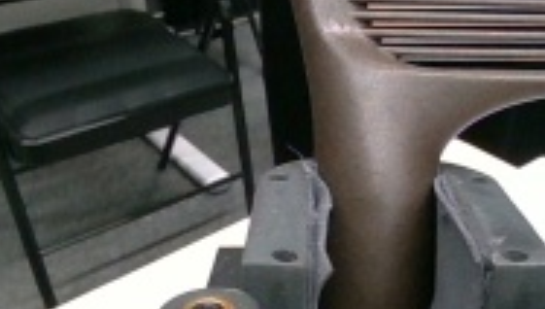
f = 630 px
### Work out which of the black folding chair at (91, 53) and the dark brown comb at (397, 97) is closer to the camera.
Closer: the dark brown comb

### What distance separates the surface at (100, 85) from the camera?
Maybe 1.075 meters.

### Okay, the surface at (403, 190) versus the surface at (18, 292): which one's closer to the camera?
The nearer one is the surface at (403, 190).

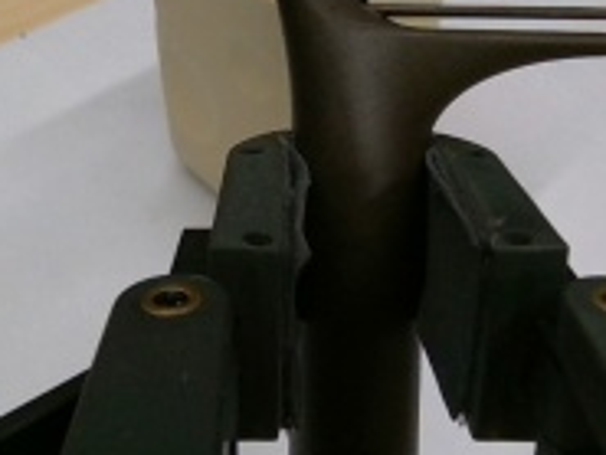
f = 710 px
### Work out which of the cup at (211, 47) and the comb at (365, 80) is closer to the camera.
Closer: the comb

### What distance separates the surface at (171, 126) from the camera?
Maybe 0.282 meters.

### Okay, the surface at (417, 342) versus the surface at (155, 112): which one's closer to the camera?
The nearer one is the surface at (417, 342).

